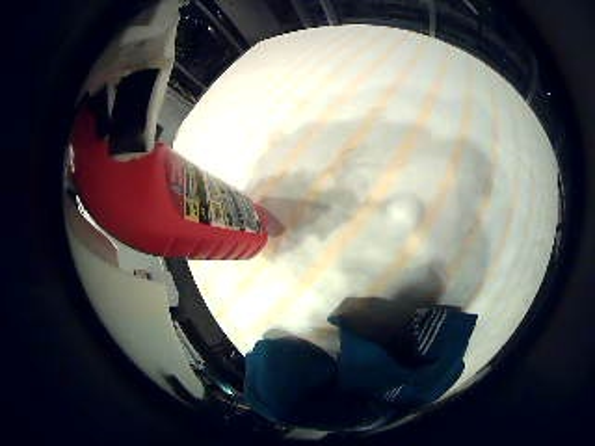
Prompt: Between the spot at [240, 145] and the spot at [317, 166], what's the distance (millimetres)?
Response: Approx. 187 mm

Prompt: How far is the pale table @ [409, 149] away from the spot at [309, 292] (millimetres)?
Response: Approx. 217 mm

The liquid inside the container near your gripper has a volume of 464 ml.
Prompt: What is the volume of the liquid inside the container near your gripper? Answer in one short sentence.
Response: The volume of the liquid is 464 ml.

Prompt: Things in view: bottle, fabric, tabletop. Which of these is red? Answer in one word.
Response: Bottle

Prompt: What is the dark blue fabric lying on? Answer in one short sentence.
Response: The dark blue fabric is lying on a pale surface with faint orange stripes.

Prompt: Say the depth of the pale table @ [409, 149]. Use millimetres.
Response: Approx. 155 mm

Prompt: Is the spot at [240, 145] located more distant from the camera compared to the spot at [264, 303]? Answer yes or no.
Response: Yes

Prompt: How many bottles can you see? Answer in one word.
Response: One

